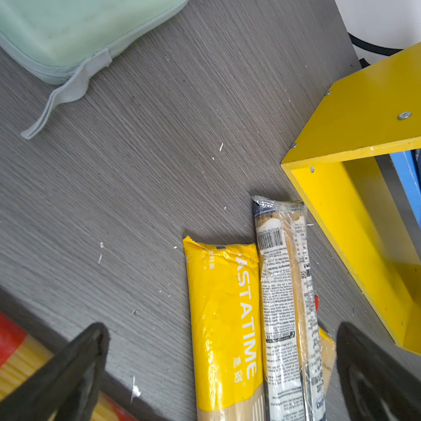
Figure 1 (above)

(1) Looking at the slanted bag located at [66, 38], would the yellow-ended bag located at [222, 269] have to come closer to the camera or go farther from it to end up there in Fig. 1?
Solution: Closer.
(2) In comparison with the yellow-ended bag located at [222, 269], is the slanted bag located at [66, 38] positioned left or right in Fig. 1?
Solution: Left.
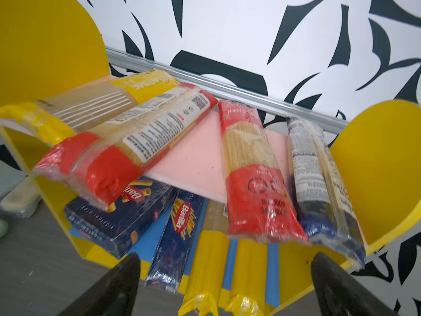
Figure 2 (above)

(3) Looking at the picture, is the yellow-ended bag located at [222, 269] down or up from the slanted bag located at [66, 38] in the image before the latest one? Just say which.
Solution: Down.
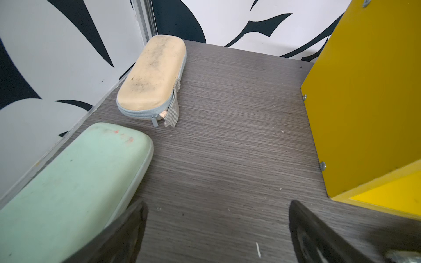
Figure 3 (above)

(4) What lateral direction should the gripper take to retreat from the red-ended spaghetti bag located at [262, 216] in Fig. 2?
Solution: Left.
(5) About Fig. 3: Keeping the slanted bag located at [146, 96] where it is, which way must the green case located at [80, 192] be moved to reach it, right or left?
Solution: Right.
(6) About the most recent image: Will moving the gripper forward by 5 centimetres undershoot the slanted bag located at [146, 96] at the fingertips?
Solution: Yes.
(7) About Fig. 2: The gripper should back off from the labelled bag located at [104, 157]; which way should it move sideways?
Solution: Right.
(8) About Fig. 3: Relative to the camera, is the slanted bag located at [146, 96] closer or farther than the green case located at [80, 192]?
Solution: Farther.
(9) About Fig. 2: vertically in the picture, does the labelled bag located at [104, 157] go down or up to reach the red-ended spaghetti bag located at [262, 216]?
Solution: Down.
